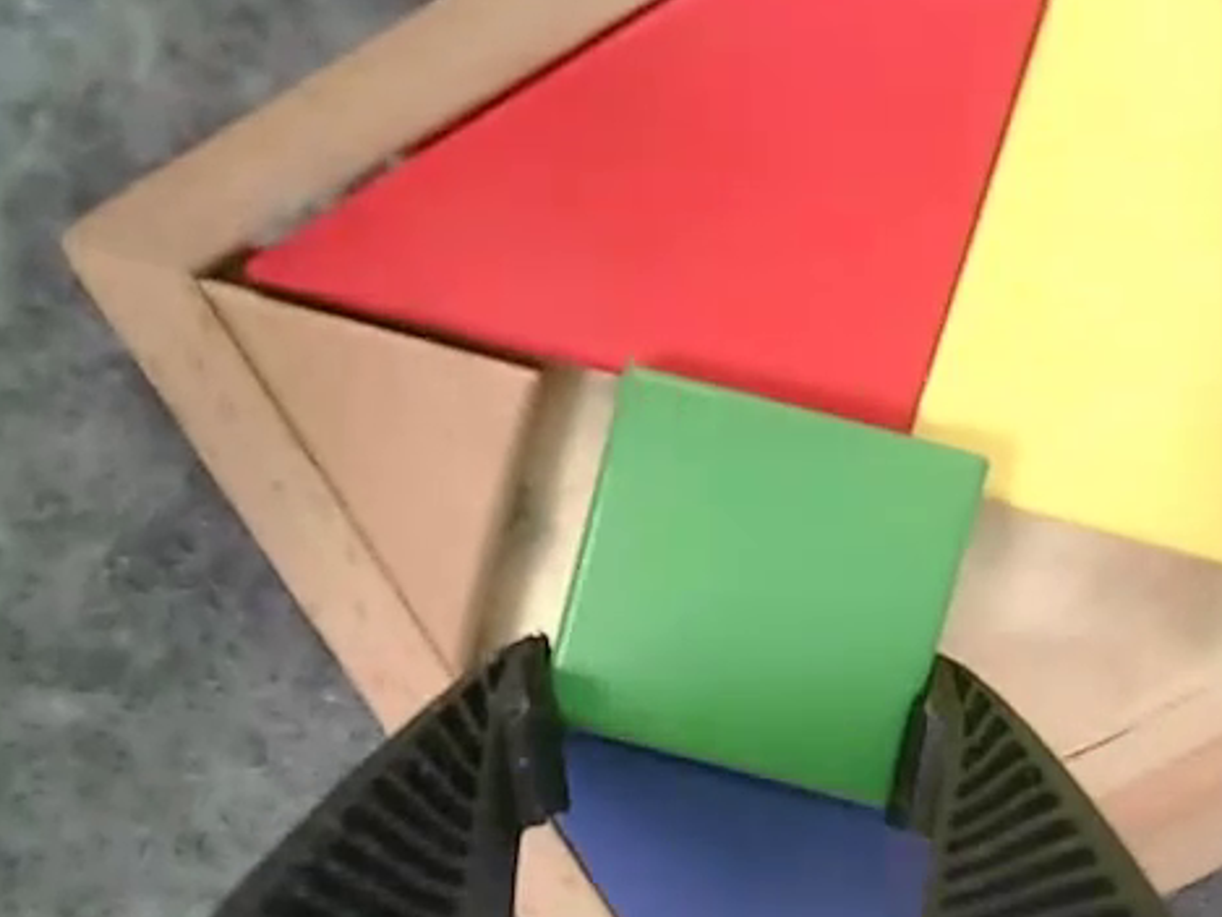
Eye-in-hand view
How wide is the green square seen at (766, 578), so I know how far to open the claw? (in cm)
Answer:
4 centimetres, roughly.
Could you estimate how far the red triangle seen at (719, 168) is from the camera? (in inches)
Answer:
Maybe 5 inches.
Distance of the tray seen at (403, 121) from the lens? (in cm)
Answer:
Depth: 12 centimetres.
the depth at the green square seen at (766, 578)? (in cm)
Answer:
Around 12 centimetres.
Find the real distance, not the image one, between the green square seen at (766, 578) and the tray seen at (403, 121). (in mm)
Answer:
~59 millimetres
